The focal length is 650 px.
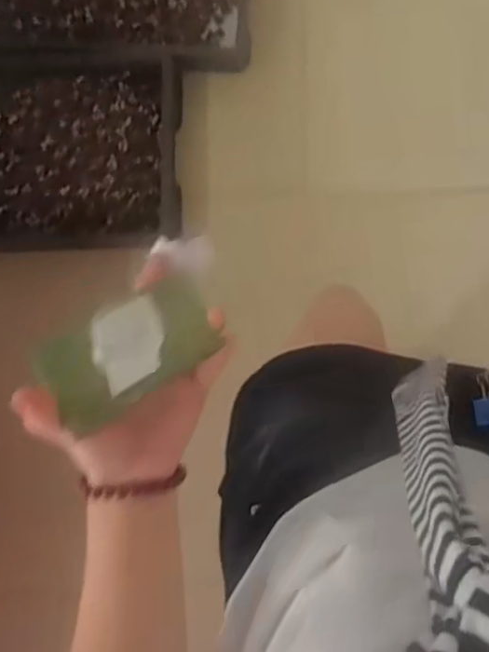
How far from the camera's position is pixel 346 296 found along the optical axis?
0.935 meters

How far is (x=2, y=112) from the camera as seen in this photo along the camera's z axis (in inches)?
55.56

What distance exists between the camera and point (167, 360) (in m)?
0.431

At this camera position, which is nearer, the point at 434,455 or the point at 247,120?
the point at 434,455

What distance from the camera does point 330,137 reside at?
58.05 inches

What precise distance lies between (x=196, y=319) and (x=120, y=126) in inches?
42.51

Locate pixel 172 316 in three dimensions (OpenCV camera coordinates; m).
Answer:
(-0.042, -0.010, 0.433)

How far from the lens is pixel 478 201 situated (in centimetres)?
140.7

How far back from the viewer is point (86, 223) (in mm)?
1441

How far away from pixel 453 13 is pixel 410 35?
0.356ft

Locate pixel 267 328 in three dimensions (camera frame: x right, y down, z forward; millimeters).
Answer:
(63, -4, 1578)

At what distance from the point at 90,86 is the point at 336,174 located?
575mm

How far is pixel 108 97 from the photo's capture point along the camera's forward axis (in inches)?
55.39

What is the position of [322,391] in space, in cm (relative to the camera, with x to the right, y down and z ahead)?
(8.0, 6.0, 65.9)

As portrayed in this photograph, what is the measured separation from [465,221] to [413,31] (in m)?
0.455

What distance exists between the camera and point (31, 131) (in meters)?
1.418

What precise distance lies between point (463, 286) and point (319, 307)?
2.170 feet

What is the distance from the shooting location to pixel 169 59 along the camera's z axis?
4.492 ft

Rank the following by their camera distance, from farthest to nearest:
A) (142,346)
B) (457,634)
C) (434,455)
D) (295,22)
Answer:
(295,22) > (142,346) > (434,455) > (457,634)

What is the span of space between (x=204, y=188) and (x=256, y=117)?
205 mm

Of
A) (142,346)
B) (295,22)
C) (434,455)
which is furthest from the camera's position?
(295,22)

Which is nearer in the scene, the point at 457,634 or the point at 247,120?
the point at 457,634
